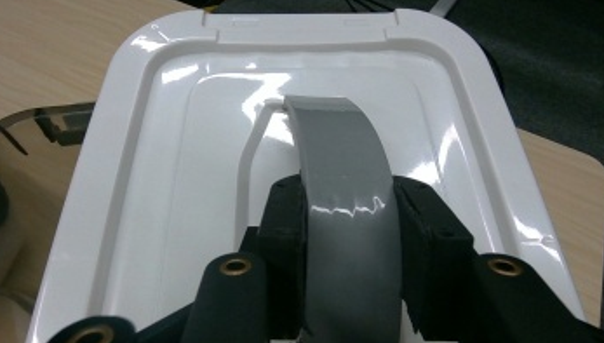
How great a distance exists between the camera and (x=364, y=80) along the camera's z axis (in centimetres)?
17.3

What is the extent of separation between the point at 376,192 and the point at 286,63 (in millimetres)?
106

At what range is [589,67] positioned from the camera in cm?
148.7

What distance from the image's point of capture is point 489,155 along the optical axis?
140mm

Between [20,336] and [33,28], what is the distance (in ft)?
1.309

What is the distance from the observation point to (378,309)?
80mm

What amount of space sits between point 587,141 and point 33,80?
151.9 centimetres

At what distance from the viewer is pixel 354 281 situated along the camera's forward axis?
81 mm

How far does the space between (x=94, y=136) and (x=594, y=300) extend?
390 millimetres

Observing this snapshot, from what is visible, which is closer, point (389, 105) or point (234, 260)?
point (234, 260)

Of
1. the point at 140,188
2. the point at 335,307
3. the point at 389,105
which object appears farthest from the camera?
the point at 389,105

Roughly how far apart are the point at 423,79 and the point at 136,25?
0.464 m

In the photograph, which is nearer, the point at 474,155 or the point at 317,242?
the point at 317,242

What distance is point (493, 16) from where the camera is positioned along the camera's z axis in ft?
5.450

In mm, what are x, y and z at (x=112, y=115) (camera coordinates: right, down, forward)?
(-75, -22, 152)

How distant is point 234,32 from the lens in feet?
0.589

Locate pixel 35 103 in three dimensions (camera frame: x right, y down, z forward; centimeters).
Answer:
(-29.2, -7.4, 42.5)

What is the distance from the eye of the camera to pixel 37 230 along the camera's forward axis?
0.317m

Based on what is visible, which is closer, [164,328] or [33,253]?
[164,328]

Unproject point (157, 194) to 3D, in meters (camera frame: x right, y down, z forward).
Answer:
(-0.053, 0.008, 0.141)

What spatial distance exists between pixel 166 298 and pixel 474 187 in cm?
11.5

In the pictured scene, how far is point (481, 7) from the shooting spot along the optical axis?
169.9cm

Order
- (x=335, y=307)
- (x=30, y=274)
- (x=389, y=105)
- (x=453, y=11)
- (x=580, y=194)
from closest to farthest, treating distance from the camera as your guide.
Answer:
(x=335, y=307) → (x=389, y=105) → (x=30, y=274) → (x=580, y=194) → (x=453, y=11)
